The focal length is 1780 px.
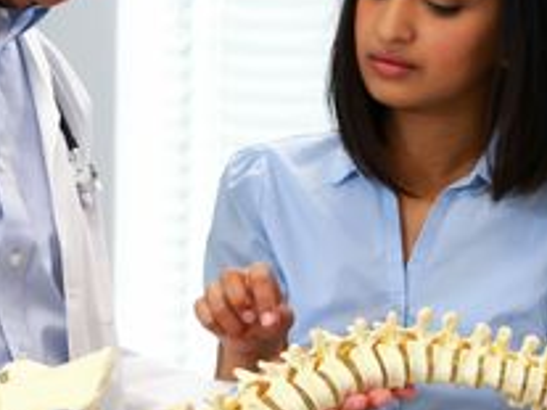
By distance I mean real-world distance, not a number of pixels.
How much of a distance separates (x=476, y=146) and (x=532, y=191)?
0.28 ft

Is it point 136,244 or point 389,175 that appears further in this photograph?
point 136,244

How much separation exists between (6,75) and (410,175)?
1.39 feet

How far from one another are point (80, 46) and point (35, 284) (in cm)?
142

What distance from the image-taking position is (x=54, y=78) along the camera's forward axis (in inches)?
70.9

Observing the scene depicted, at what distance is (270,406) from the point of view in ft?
4.55

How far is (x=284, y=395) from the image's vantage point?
1.39 metres

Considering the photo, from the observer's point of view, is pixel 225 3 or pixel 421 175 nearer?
pixel 421 175

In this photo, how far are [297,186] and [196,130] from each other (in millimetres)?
1211

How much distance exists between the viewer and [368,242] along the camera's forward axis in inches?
70.3

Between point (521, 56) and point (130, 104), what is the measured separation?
54.2 inches

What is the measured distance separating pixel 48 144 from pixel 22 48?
0.13 metres

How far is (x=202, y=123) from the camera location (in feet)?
9.91

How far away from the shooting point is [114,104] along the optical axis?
2998mm

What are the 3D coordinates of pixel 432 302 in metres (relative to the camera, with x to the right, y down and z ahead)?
(0.15, 0.09, 1.75)

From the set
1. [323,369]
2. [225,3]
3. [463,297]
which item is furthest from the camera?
[225,3]

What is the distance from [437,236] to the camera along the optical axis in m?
1.77

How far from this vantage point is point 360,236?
179 centimetres

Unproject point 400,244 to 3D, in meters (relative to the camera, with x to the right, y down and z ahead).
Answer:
(0.12, 0.04, 1.77)

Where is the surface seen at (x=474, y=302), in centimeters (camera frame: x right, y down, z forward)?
(19, 9, 174)

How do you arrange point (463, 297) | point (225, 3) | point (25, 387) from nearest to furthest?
point (25, 387) < point (463, 297) < point (225, 3)

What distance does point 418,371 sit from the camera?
145 centimetres

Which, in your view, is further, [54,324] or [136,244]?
[136,244]
